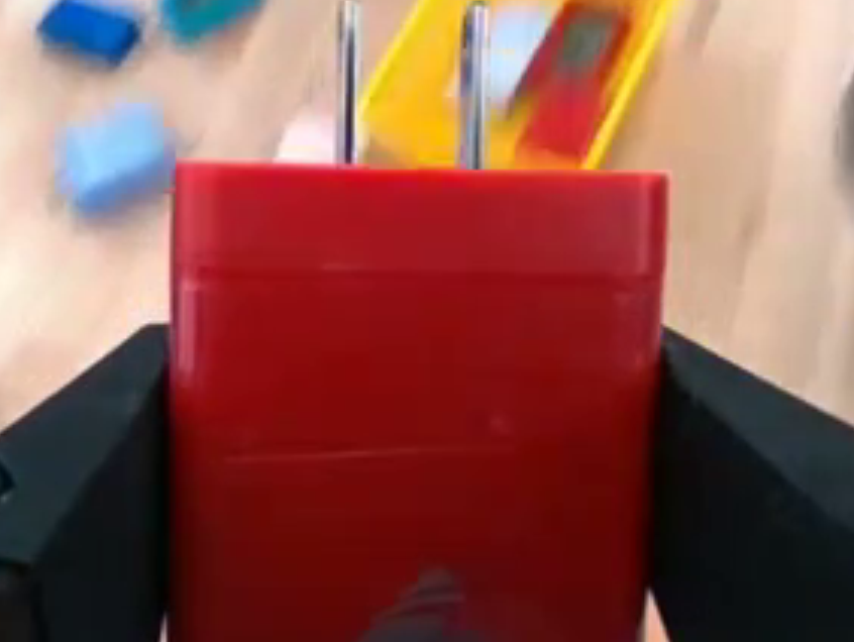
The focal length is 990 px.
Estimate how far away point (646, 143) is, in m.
0.47
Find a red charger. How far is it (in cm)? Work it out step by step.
Position in the image: (413, 389)
Edges: (171, 456), (647, 466)
Size in the image = √((647 - 171)² + (466 - 456)²) = 476 px
Actual size ≈ 4.2 cm
Depth = focal length × actual size / size in the image = 990 × 4.2 / 476 = 8.7 cm
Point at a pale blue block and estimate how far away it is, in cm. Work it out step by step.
Position in the image: (116, 149)
Edges: (59, 181), (168, 137)
Size in the image = √((168 - 59)² + (181 - 137)²) = 118 px
Actual size ≈ 6.2 cm
Depth = focal length × actual size / size in the image = 990 × 6.2 / 118 = 52.0 cm
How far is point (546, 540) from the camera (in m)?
0.09
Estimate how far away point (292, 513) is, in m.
0.08
